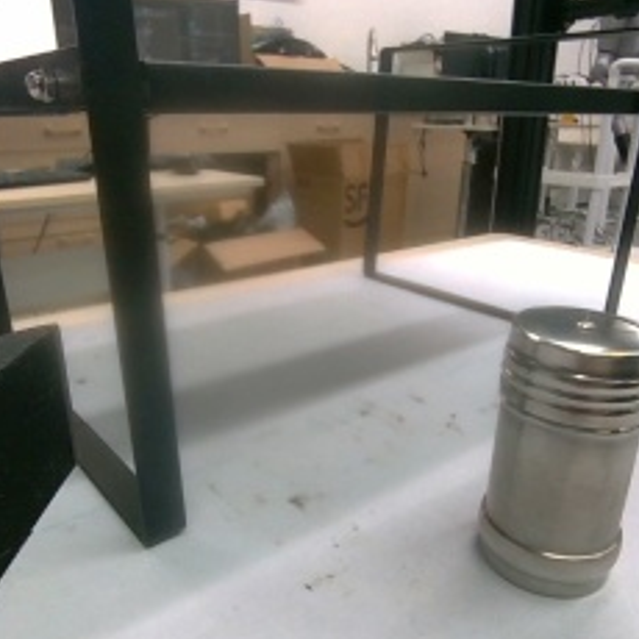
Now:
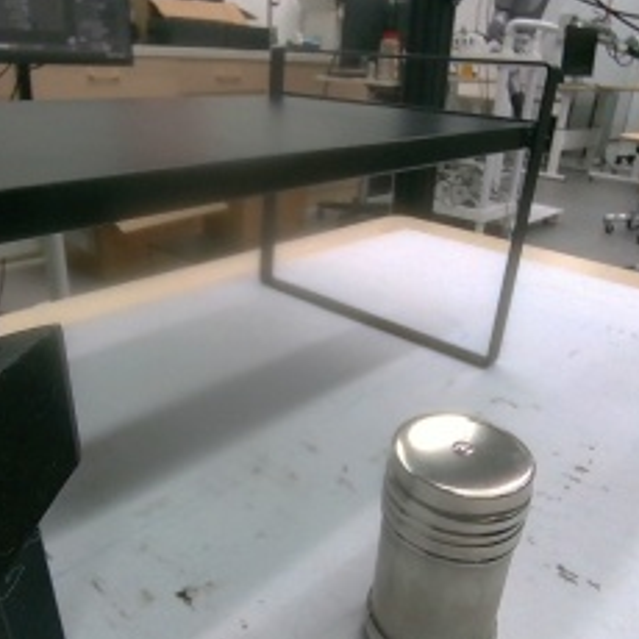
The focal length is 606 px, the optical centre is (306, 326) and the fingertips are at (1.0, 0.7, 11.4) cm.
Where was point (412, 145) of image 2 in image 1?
[521, 90]
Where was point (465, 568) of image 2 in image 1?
[590, 439]
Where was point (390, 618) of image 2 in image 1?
[508, 511]
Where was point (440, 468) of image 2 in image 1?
[563, 334]
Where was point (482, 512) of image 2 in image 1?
[608, 372]
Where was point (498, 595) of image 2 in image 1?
[624, 486]
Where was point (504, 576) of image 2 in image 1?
[630, 466]
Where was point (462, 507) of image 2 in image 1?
[587, 365]
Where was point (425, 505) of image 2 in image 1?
[549, 370]
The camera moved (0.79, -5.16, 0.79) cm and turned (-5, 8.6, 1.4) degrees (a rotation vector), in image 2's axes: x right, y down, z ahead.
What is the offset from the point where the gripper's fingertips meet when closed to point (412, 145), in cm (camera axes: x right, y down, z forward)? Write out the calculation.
Match in image 1: (521, 90)
Lens distortion: small
Corrected for the turn = (521, 90) rotated by (5, -8.6, -1.4) degrees = (423, 34)
Shift in y = 34 - 145 = -111 px
Pixels from centre = 34 - 326 = -292 px
Depth = (focal length * move down - pixels from centre * move ahead) / shift = (606 * (-5.16) - (-292) * 0.79) / (-111) = (-3126.96 - (-230.68)) / (-111) = -2896.28 / (-111) = 26.1 cm
Right of the camera = (x - centre x) * depth / focal length = (412 - 306) * 26.1 / 606 = 4.6 cm
Down from the camera = (y - centre y) * depth / focal length = (145 - 326) * 26.1 / 606 = -7.8 cm
Offset = (right, down, depth) - fingertips = (4.6, -7.8, 26.1) - (1.0, 0.7, 11.4) = (3.6, -8.5, 14.7) cm
Would the fingertips close on that exact spot? no
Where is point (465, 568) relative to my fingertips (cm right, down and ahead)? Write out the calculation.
Match in image 1: (590, 439)
Lens distortion: small
Corrected for the turn = (590, 439) rotated by (5, -8.6, -1.4) degrees = (485, 375)
Shift in y = 375 - 568 = -193 px
Pixels from centre = 375 - 326 = 49 px
Depth = (focal length * move down - pixels from centre * move ahead) / shift = (606 * (-5.16) - 49 * 0.79) / (-193) = (-3126.96 - 38.71) / (-193) = -3165.67 / (-193) = 16.4 cm
Right of the camera = (x - centre x) * depth / focal length = (465 - 306) * 16.4 / 606 = 4.3 cm
Down from the camera = (y - centre y) * depth / focal length = (568 - 326) * 16.4 / 606 = 6.5 cm
Offset = (right, down, depth) - fingertips = (4.3, 6.5, 16.4) - (1.0, 0.7, 11.4) = (3.3, 5.8, 5.0) cm
Would the fingertips close on that exact spot? no
